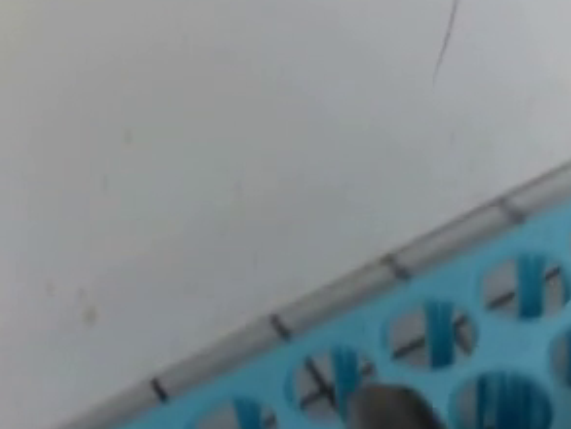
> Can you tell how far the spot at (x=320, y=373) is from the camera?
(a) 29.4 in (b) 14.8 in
b
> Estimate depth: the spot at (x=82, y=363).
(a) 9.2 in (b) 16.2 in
b
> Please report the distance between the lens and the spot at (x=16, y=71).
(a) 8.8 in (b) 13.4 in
b
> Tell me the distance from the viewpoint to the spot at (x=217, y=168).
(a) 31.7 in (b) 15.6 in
b
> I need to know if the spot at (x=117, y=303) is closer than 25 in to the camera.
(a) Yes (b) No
a
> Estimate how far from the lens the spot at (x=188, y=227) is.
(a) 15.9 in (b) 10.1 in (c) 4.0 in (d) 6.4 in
a
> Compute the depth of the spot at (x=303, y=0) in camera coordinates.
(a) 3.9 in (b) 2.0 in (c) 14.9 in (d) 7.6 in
c
